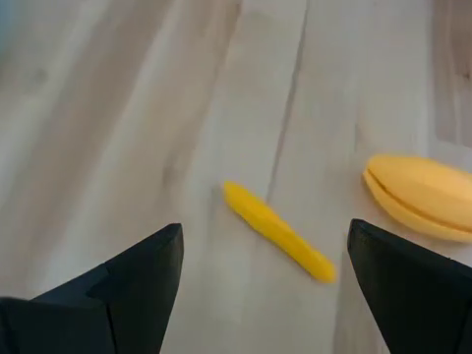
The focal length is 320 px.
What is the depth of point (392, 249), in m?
0.082
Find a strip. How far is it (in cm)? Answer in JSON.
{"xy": [276, 233], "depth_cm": 15.3}
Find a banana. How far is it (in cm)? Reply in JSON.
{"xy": [454, 195], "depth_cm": 14.7}
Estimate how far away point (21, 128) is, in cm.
16.4
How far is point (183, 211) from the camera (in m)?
0.159
